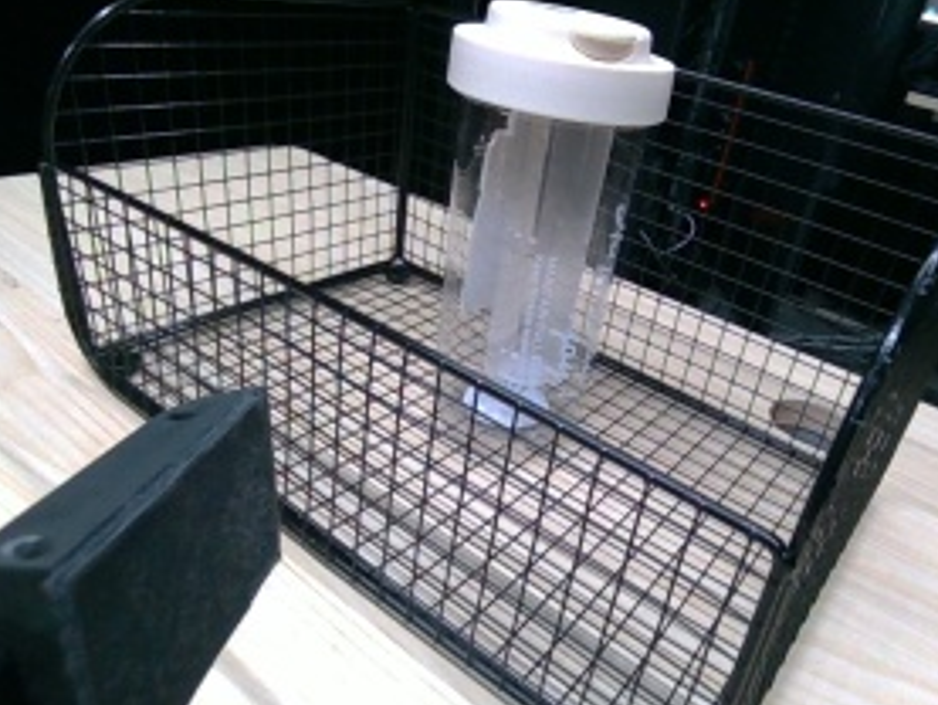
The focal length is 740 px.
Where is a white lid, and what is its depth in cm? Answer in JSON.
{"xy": [553, 62], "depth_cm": 24.3}
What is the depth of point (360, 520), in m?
0.282
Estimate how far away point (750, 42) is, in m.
1.837
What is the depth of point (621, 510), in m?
0.312
